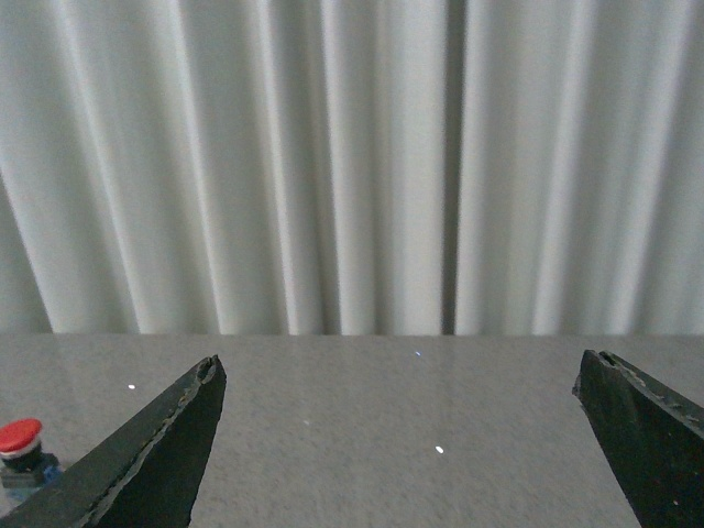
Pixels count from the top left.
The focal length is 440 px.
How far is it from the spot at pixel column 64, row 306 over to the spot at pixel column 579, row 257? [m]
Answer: 0.792 metres.
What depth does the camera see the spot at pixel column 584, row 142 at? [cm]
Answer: 56.3 centimetres.
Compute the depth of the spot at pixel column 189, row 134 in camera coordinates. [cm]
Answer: 58.4 centimetres.
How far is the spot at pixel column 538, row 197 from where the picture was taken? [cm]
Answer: 60.0 centimetres.
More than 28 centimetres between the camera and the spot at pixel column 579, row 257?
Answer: Yes.
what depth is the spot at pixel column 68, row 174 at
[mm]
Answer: 636 millimetres.
